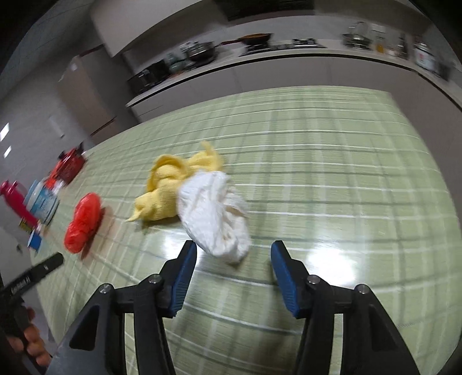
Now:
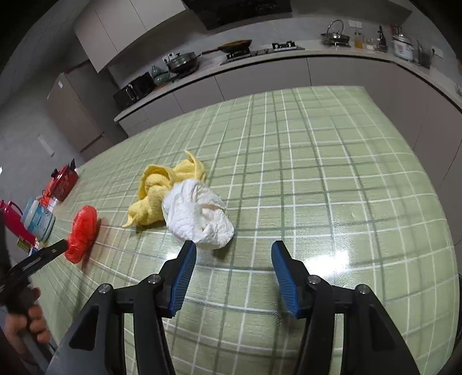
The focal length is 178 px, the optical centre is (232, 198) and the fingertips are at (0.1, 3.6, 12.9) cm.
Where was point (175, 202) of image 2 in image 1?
[193, 198]
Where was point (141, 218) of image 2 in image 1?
[148, 213]
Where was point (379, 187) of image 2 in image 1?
[409, 203]
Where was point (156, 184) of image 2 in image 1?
[168, 177]
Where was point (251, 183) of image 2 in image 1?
[275, 185]
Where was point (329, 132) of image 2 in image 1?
[359, 136]
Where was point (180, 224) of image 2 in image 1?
[199, 225]
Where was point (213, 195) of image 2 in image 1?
[236, 196]
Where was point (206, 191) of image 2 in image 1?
[233, 190]
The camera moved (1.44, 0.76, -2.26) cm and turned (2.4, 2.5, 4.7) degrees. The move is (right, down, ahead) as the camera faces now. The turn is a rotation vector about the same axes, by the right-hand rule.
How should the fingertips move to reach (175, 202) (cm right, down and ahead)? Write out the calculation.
In image 1: (193, 198)
Lens distortion: small
Corrected for the turn = (193, 198) rotated by (-2.4, -2.5, -4.7) degrees = (185, 209)
Parallax in x = 185 − 175 = 10 px
Pixels from centre = 185 − 232 = -47 px
Depth = (focal length × move right − pixels from centre × move ahead) ÷ parallax = (178 × 1.44 − (-47) × (-2.26)) ÷ 10 = (256.32 − 106.22) ÷ 10 = 150.1 ÷ 10 = 15.0 cm
Right of the camera ≈ -5.0 cm
Down from the camera ≈ 0.3 cm
From the fingertips = (right, down, depth) − fingertips = (-5.0, 0.3, 15.0) − (0.1, 3.6, 12.9) = (-5.1, -3.3, 2.1) cm
Between the fingers? no
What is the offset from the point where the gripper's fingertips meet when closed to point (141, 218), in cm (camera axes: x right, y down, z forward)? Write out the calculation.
In image 1: (148, 213)
Lens distortion: significant, but it mostly cancels in the depth
Corrected for the turn = (148, 213) rotated by (-2.4, -2.5, -4.7) degrees = (140, 228)
Parallax in y = 228 − 218 = 10 px
Pixels from centre = 228 − 198 = 30 px
Depth = (focal length × move down − pixels from centre × move ahead) ÷ parallax = (178 × 0.76 − 30 × (-2.26)) ÷ 10 = (135.28 − (-67.8)) ÷ 10 = 203.08 ÷ 10 = 20.3 cm
Right of the camera ≈ -11.6 cm
Down from the camera ≈ 2.5 cm
From the fingertips = (right, down, depth) − fingertips = (-11.6, 2.5, 20.3) − (0.1, 3.6, 12.9) = (-11.7, -1.1, 7.4) cm
Between the fingers? no
